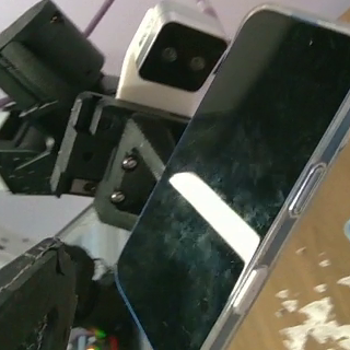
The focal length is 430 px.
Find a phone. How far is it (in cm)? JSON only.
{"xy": [246, 177], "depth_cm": 16.0}
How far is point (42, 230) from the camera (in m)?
0.898
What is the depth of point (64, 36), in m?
0.287
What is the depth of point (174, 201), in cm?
18.8
